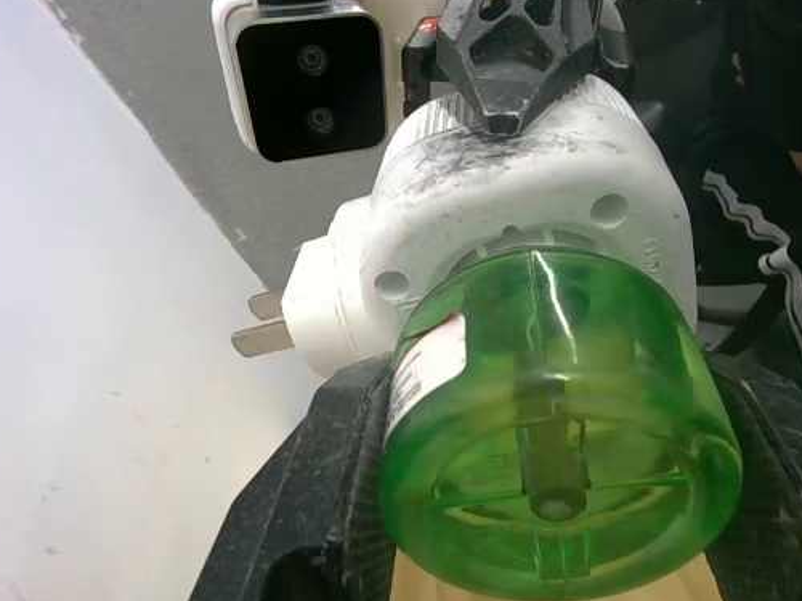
Q: How wide is the green liquid bottle near column 563, row 454 from the gripper's point of view (centimetres)? Round it.
A: 4 centimeters.
